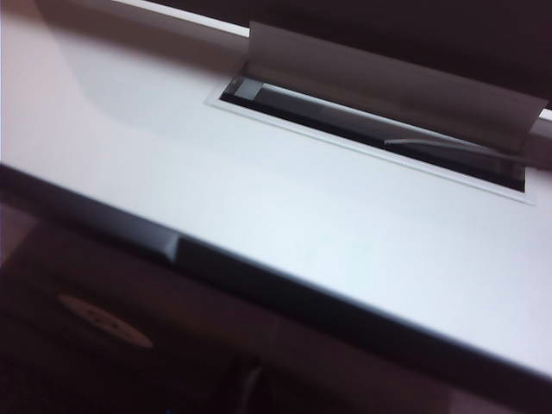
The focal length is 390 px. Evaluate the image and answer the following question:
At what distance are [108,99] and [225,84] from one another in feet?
0.48

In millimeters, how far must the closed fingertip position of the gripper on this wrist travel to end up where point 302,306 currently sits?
249

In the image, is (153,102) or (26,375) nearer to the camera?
(26,375)

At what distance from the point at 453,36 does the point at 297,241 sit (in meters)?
0.30

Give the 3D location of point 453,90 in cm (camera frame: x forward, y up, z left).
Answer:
(47.1, 13.7, -20.6)

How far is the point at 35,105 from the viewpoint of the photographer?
0.47 meters

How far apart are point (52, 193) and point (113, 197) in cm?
5.9

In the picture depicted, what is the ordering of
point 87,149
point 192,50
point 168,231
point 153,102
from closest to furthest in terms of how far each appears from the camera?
point 168,231 < point 87,149 < point 153,102 < point 192,50

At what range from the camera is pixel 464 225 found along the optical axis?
15.96 inches

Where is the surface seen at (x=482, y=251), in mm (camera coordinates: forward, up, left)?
(388, -45, -198)

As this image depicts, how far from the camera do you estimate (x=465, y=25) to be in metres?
0.44

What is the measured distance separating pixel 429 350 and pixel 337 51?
1.161ft

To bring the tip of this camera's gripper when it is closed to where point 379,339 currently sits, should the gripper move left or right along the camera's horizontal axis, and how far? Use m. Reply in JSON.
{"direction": "right", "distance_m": 0.091}

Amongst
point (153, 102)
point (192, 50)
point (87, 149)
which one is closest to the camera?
point (87, 149)

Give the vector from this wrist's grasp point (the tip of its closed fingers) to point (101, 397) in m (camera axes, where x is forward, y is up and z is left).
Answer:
(0.177, -0.095, 0.115)

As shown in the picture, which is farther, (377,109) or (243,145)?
(377,109)

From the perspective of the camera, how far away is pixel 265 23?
1.679ft

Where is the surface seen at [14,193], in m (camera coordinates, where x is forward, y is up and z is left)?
(0.389, 0.012, 0.263)

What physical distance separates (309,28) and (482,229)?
1.044 feet

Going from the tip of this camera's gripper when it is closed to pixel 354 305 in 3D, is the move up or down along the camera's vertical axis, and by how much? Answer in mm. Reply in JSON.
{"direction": "down", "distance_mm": 51}

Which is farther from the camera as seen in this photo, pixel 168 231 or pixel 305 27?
pixel 305 27

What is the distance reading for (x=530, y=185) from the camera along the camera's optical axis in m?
0.45

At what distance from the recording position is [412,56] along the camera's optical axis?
0.49 metres

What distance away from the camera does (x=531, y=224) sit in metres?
0.41

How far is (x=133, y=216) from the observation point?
38.2cm

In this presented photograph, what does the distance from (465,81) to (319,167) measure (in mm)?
201

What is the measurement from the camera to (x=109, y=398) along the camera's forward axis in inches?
10.73
